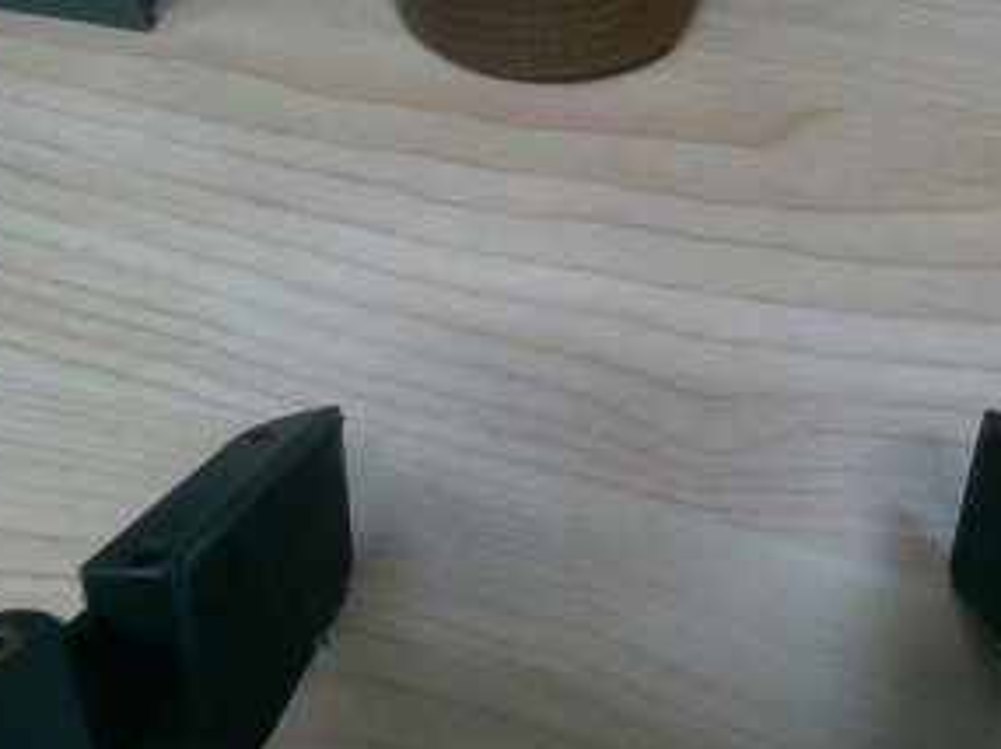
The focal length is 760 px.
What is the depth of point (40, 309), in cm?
12.2
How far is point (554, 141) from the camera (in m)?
0.138
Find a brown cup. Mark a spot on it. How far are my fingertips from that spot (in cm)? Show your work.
Where the fingertips would meet: pixel (636, 463), depth ≈ 11.2 cm
Brown cup: pixel (519, 40), depth ≈ 13.7 cm
Forward = object depth - fingertip depth = 13.7 - 11.2 = 2.5 cm
Right of the fingertips ≈ -1.9 cm
Down from the fingertips ≈ -7.5 cm
Distance = √(forward² + right² + down²) = √(2.5² + (-1.9)² + (-7.5)²) = 8.1 cm
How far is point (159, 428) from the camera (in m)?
0.112
